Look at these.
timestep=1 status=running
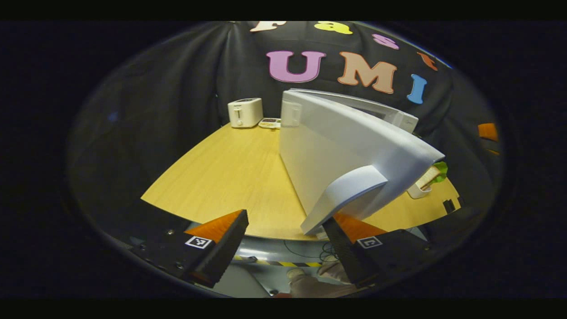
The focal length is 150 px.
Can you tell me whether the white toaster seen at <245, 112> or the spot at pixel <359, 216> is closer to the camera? The spot at pixel <359, 216>.
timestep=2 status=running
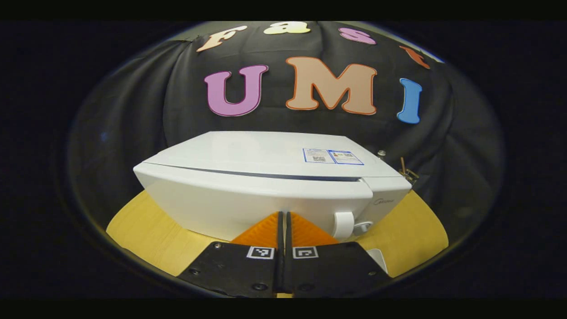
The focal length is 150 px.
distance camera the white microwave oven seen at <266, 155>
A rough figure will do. 203mm.
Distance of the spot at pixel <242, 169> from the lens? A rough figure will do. 158mm.
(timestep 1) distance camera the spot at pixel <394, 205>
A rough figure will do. 275mm.
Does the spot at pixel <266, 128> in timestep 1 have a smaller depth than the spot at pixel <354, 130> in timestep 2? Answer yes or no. No.
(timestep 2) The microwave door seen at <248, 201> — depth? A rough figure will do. 132mm.
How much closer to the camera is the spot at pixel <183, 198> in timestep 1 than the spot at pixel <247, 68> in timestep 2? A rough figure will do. 193mm.
